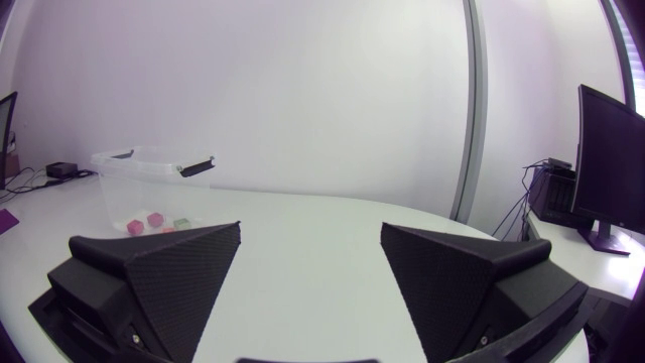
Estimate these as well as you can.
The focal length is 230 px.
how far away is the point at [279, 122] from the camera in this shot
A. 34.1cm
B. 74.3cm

B

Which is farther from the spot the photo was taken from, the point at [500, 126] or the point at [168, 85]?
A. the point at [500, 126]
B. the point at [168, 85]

A

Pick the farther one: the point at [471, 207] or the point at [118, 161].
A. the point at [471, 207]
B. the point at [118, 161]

A

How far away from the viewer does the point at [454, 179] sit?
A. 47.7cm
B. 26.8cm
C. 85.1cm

C

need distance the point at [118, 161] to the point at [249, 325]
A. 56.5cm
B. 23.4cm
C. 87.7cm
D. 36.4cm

D

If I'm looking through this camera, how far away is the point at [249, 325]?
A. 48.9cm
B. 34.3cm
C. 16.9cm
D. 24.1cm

D

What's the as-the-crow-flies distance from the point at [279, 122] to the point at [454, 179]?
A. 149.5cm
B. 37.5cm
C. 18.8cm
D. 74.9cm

D

